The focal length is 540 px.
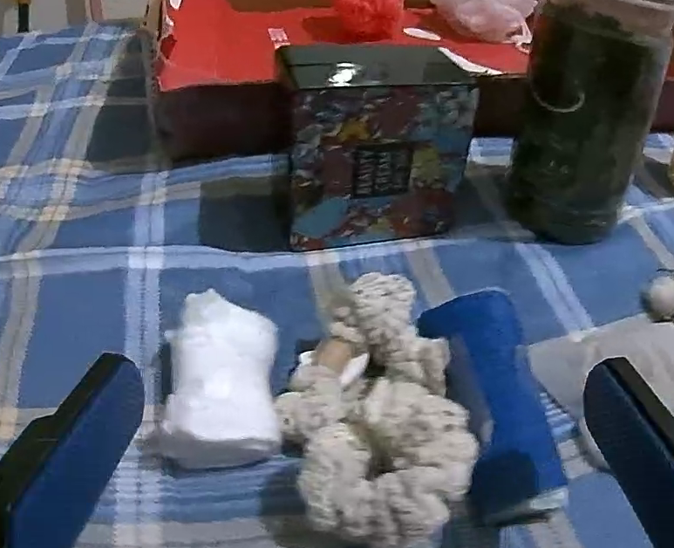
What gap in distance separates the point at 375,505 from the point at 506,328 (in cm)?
7.3

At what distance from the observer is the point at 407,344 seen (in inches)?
5.91

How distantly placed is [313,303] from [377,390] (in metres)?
0.062

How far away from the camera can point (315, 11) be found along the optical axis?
434 millimetres

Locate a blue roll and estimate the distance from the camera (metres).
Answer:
[506,393], 0.141 metres

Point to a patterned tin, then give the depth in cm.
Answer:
[379,149], 18.2 cm

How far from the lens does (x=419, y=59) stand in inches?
7.26

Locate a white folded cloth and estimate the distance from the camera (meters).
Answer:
(220, 391), 0.131 meters

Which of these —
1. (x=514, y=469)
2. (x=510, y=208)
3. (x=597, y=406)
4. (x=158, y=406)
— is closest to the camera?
(x=597, y=406)

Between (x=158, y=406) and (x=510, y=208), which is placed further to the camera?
(x=510, y=208)

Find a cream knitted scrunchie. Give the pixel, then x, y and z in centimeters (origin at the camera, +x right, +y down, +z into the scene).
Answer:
(379, 437), at (0.9, 3.8, 12.0)

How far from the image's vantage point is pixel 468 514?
0.417ft

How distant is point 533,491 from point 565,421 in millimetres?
36

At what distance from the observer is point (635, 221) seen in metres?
0.226

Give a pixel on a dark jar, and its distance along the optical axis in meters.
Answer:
(597,88), 0.171 meters

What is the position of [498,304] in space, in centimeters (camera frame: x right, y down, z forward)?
(5.1, 1.0, 16.5)

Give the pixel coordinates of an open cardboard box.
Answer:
(235, 36)

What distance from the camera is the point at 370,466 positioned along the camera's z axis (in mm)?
118

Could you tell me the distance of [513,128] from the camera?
26.8 centimetres

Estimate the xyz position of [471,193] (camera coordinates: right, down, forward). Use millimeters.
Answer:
(61, -36, 238)

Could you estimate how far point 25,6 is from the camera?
94.7cm

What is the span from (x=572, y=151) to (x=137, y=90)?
250 mm

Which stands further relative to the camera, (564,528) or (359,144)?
(359,144)
